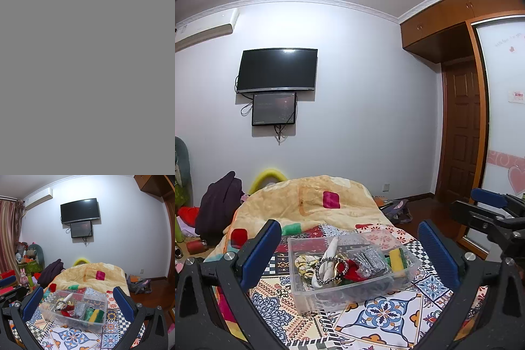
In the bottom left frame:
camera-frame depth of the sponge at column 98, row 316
About 0.8 ft.

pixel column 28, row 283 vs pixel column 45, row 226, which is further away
Pixel column 45, row 226.

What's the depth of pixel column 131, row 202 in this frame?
About 3.8 ft.

